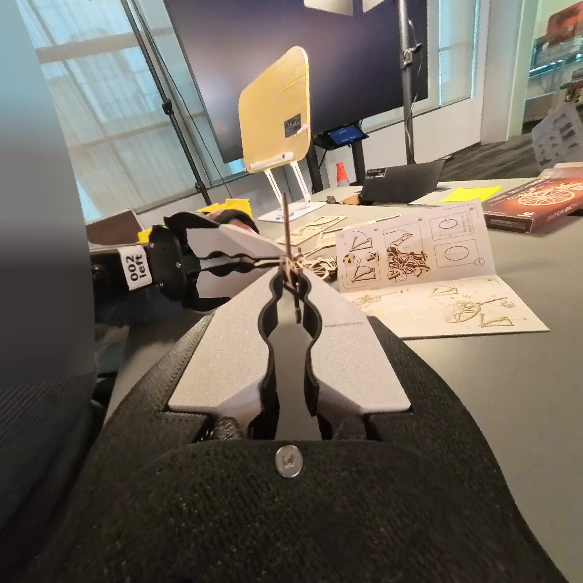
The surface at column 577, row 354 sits 0.164 m from the camera.
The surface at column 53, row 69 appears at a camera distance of 2.090 m.
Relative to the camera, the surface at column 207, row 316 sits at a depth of 0.096 m.
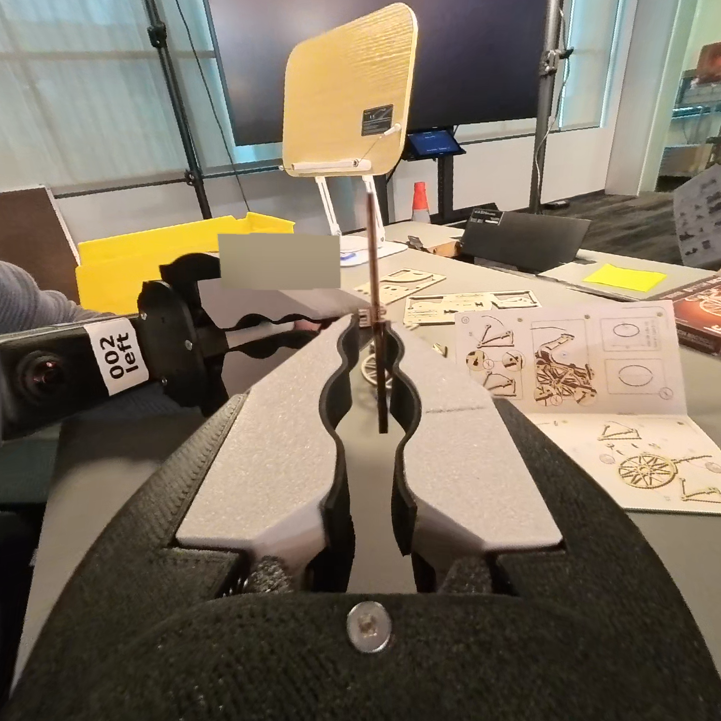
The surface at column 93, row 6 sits 2.187 m from the camera.
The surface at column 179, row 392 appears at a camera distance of 0.232 m.
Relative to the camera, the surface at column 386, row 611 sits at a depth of 0.052 m.
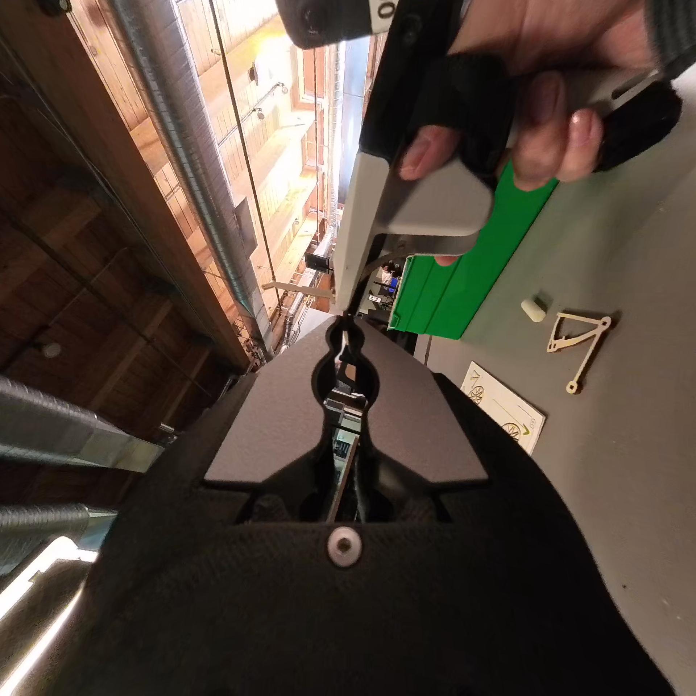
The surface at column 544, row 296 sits 0.227 m from the camera.
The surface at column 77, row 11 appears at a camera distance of 2.007 m.
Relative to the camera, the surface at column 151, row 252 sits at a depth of 2.905 m.
